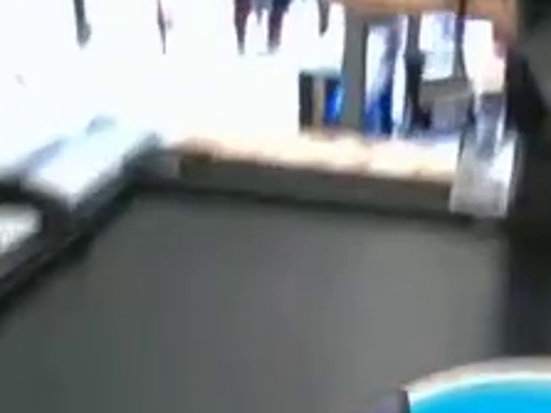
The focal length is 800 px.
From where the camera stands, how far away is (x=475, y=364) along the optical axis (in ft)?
1.508

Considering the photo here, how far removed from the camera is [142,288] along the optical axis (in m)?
0.563

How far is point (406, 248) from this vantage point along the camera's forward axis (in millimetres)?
607

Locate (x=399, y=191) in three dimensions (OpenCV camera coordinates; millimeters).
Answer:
(103, -13, 667)

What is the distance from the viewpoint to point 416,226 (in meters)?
0.646

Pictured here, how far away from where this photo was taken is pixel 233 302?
0.541m

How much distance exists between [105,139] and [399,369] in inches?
14.50

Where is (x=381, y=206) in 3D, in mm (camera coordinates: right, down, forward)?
(90, 0, 673)

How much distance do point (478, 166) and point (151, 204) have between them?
0.877 ft

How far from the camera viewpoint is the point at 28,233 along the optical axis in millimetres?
607

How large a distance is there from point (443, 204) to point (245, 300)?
0.652ft

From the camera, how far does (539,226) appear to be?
1.994ft

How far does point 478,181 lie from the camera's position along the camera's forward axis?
63.1 cm

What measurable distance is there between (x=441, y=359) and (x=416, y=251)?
0.489 ft

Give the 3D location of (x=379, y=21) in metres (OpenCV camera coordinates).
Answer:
(0.192, -0.333, 1.478)

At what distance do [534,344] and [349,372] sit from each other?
119 millimetres

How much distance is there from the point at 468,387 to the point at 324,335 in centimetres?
22.7

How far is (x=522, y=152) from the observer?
587 mm
